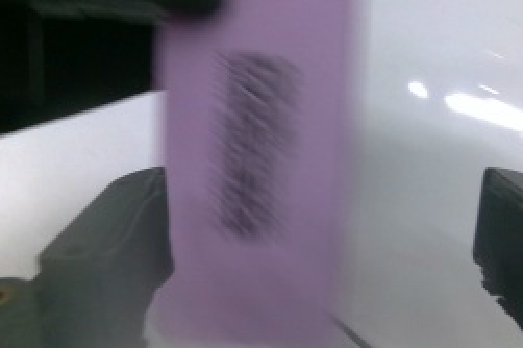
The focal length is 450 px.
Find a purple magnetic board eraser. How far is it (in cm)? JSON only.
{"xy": [255, 63], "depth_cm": 8.7}
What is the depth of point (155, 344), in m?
0.214
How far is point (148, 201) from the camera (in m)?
0.100
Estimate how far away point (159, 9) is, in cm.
8.7
